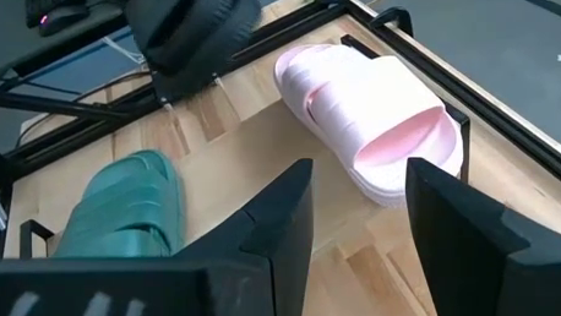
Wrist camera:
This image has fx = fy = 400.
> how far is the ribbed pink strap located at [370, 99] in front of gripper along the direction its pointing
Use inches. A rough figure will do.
9 in
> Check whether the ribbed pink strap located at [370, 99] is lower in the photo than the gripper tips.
no
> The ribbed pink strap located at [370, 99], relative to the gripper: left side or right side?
right
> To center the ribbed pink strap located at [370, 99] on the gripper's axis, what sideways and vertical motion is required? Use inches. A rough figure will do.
1 in to the right / 2 in down
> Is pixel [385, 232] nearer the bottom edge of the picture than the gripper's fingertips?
yes
